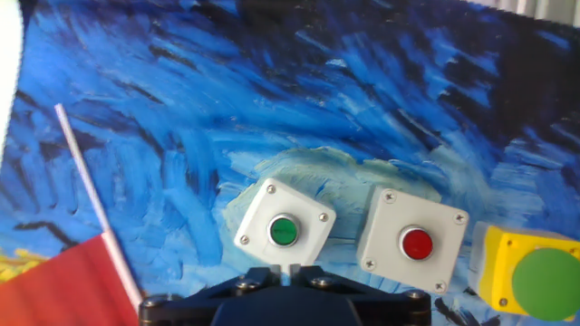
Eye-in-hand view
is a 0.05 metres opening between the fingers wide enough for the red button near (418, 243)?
Yes.

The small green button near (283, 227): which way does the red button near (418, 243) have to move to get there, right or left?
left

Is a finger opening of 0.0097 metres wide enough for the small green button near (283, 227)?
No.

